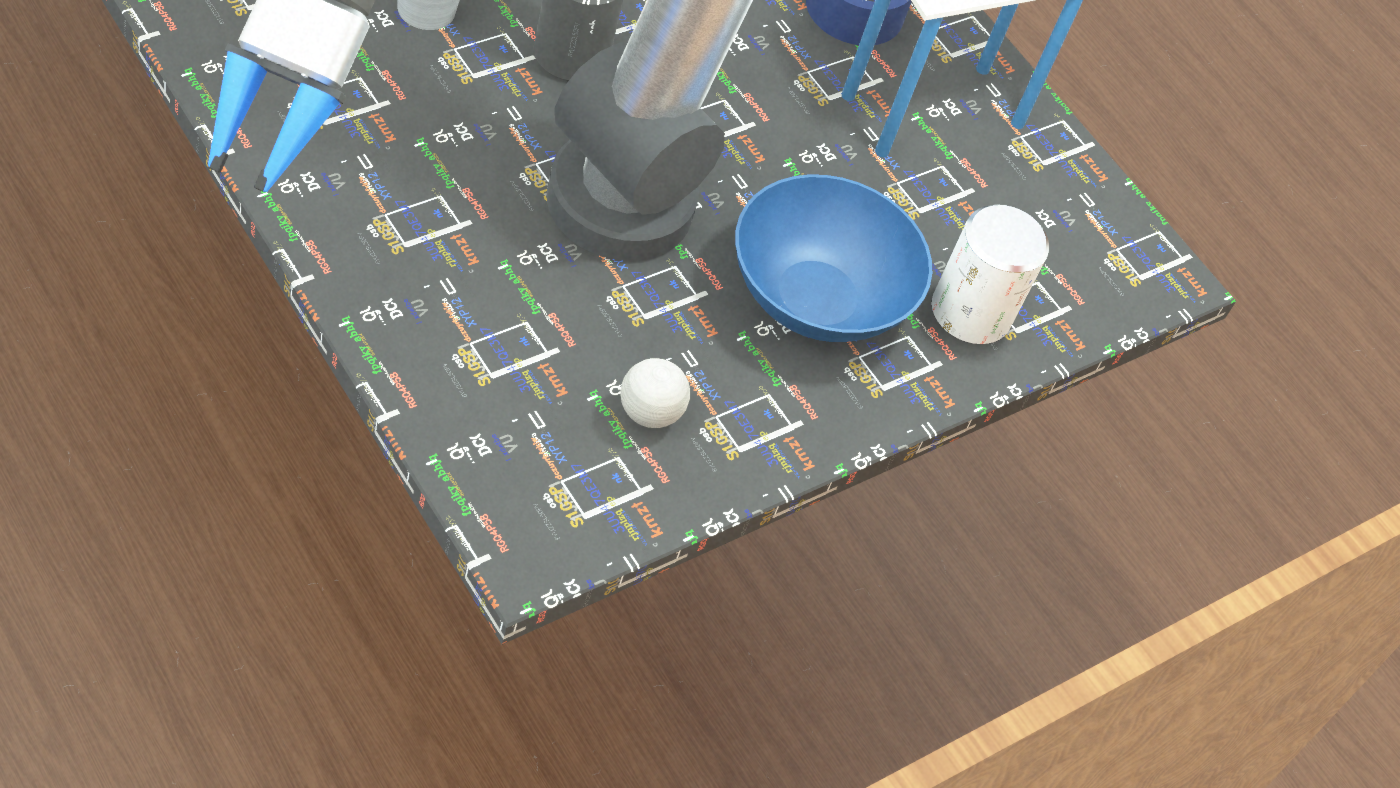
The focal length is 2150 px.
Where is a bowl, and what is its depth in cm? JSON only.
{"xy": [832, 257], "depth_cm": 190.9}
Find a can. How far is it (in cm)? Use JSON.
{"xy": [989, 274], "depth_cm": 181.2}
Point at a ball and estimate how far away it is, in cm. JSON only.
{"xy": [655, 393], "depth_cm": 172.6}
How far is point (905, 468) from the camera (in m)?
2.585
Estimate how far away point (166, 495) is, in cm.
236.2
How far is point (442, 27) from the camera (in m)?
1.985
